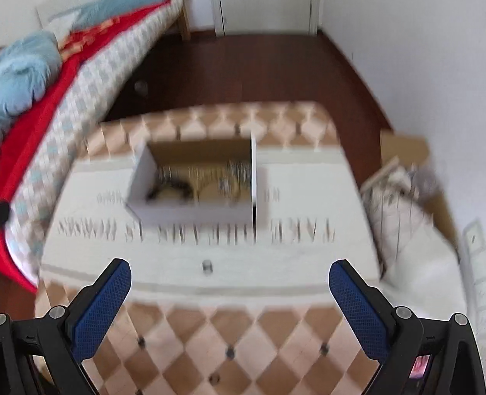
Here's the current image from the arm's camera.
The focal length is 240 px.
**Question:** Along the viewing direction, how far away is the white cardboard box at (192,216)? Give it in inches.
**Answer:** 12.6

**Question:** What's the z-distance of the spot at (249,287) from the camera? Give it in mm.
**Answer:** 306

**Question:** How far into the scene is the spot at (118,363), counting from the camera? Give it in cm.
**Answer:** 24.3

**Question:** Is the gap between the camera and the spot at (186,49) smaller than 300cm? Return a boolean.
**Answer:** true

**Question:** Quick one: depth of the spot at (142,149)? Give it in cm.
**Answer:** 35.1

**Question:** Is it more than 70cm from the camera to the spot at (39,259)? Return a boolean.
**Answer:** false

